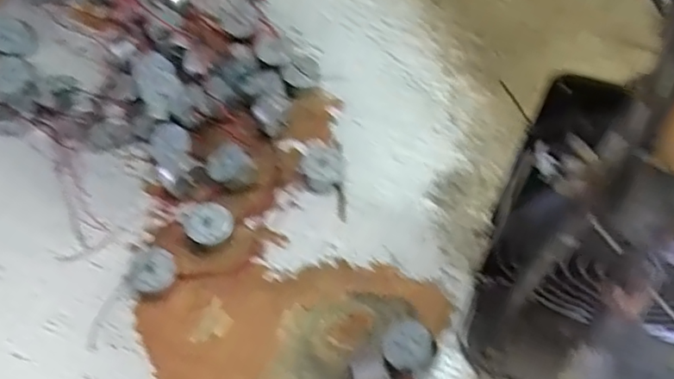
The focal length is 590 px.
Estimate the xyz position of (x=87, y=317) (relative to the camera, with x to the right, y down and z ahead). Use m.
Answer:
(-0.127, 0.065, 0.300)

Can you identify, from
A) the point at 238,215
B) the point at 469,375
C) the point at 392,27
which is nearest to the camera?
the point at 469,375

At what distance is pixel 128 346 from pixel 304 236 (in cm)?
10.4

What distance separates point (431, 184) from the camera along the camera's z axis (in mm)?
338

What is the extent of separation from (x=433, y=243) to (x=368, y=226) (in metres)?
0.037

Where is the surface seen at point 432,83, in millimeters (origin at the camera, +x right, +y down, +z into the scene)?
(61, -67, 377)

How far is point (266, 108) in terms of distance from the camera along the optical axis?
1.131ft

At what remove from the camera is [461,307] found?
0.299 meters

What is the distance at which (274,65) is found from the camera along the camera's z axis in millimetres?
372

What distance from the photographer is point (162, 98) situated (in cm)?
34.4

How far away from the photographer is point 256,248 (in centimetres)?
31.8

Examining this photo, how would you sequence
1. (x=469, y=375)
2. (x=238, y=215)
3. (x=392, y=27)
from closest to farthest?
(x=469, y=375), (x=238, y=215), (x=392, y=27)

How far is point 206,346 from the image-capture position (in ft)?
0.961

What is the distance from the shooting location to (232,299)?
30.4 centimetres

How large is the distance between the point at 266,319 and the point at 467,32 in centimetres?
23.4

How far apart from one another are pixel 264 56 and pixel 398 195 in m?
0.126

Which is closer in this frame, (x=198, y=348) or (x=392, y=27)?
(x=198, y=348)

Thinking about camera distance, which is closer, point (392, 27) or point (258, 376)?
point (258, 376)

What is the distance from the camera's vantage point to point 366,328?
0.980ft

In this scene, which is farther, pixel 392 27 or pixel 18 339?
pixel 392 27

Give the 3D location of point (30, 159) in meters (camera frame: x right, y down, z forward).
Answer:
(-0.180, -0.017, 0.347)

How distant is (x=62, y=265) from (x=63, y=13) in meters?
0.195

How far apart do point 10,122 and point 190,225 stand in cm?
13.8
